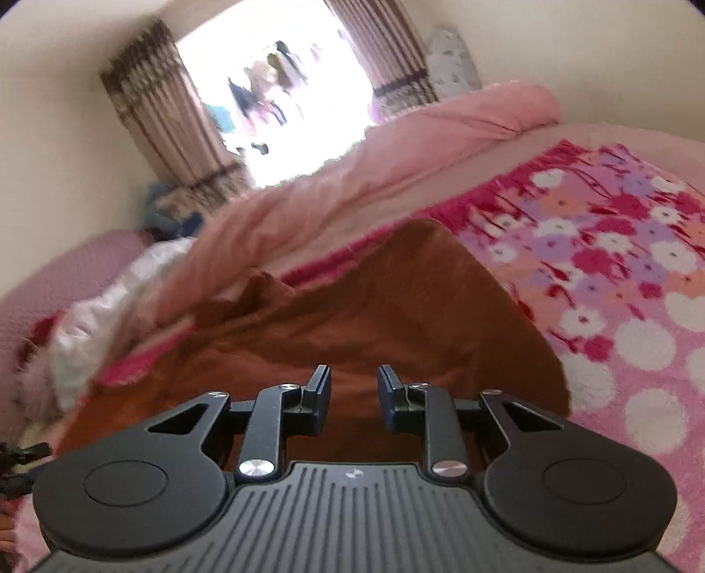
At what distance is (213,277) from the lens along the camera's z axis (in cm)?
82.6

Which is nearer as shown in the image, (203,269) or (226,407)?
(226,407)

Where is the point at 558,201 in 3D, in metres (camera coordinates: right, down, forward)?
(0.247, -0.114, 0.329)

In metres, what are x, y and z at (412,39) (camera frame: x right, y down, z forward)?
(0.439, -1.894, 1.865)

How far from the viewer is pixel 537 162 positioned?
0.452 metres

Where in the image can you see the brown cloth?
[352,308]

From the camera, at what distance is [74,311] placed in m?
0.935

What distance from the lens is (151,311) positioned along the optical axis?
83.7 centimetres

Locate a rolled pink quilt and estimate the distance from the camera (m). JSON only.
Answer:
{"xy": [396, 146], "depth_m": 0.773}

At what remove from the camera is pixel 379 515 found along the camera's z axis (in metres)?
0.045

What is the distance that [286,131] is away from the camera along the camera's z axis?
282.5 centimetres

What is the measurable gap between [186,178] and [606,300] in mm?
2732

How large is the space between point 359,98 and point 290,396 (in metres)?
2.959

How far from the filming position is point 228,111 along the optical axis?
260.6 cm

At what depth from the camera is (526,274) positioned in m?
0.268

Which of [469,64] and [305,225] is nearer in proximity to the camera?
[305,225]

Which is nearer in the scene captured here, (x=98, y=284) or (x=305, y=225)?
(x=305, y=225)

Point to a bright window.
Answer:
[282,102]

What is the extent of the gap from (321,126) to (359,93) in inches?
18.90

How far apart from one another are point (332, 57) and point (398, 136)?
2.325m
